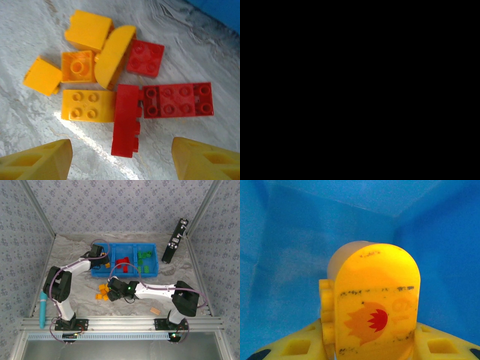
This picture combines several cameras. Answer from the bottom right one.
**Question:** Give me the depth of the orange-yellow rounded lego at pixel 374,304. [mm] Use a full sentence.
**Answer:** Measured from the camera, the orange-yellow rounded lego at pixel 374,304 is 71mm away.

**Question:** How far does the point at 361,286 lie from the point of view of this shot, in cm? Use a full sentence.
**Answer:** The point at 361,286 appears at a camera distance of 7cm.

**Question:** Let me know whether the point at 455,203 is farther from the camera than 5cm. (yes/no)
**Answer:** Yes

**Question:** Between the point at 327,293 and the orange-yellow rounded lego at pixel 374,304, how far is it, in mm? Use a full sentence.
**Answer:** The orange-yellow rounded lego at pixel 374,304 and the point at 327,293 sit about 21mm from each other.

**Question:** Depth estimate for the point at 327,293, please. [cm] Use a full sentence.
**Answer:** The camera sees the point at 327,293 at a depth of 7cm.

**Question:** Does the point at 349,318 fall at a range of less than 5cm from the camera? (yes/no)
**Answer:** No

